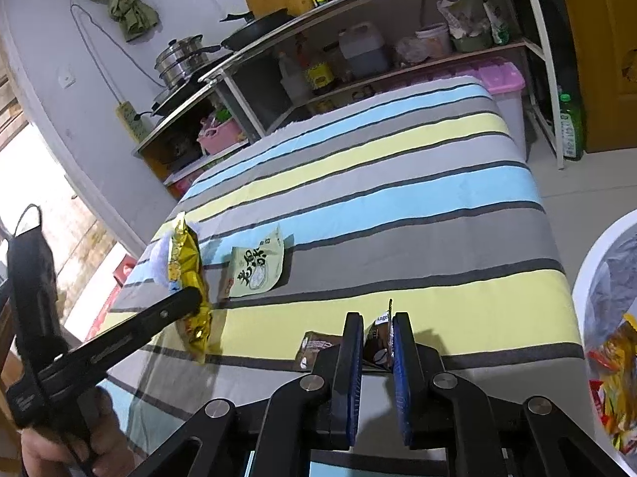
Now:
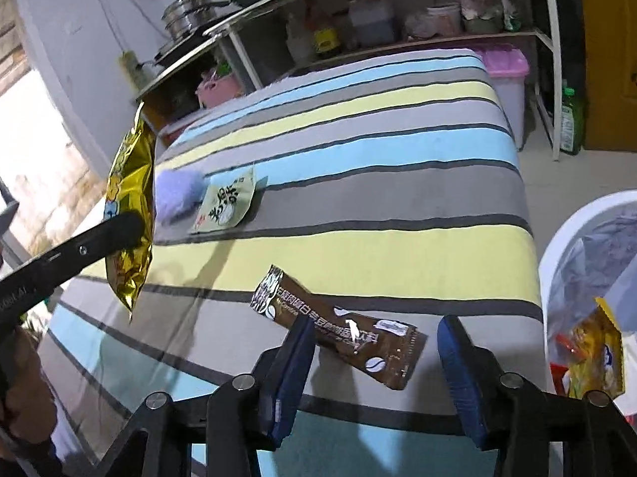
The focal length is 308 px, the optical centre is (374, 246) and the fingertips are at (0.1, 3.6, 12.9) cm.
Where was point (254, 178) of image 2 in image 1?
[280, 239]
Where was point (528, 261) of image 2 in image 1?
[567, 304]
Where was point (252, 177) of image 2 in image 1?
[278, 238]
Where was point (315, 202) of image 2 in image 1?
[349, 262]
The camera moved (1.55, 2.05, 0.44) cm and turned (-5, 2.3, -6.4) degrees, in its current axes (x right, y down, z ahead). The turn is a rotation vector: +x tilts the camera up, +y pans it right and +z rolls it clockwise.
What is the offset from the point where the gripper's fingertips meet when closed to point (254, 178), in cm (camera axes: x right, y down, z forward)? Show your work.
In image 1: (280, 239)
Lens distortion: too large to triangulate
Depth by eye ~ 24.0 cm
Right of the camera ~ -10.0 cm
Down from the camera ~ -5.7 cm
Offset = (right, down, depth) - fingertips = (-10.0, -5.7, 24.0) - (0.1, 3.6, 12.9) = (-10.1, -9.3, 11.1) cm
Would the fingertips close on that exact spot? no
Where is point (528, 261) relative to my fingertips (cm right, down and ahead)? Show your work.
In image 1: (567, 304)
Lens distortion: too large to triangulate
Depth by eye ~ 13.6 cm
Right of the camera ~ 7.5 cm
Down from the camera ~ 0.7 cm
Offset = (right, down, depth) - fingertips = (7.5, 0.7, 13.6) - (0.1, 3.6, 12.9) = (7.4, -2.9, 0.7) cm
Would the fingertips close on that exact spot? no
